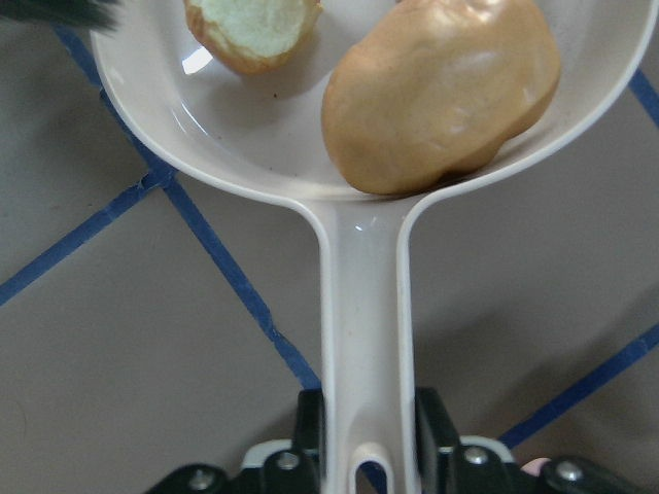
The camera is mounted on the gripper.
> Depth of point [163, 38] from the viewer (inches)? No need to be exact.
9 in
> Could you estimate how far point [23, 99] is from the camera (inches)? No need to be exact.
11 in
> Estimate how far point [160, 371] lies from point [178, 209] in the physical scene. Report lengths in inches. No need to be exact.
4 in
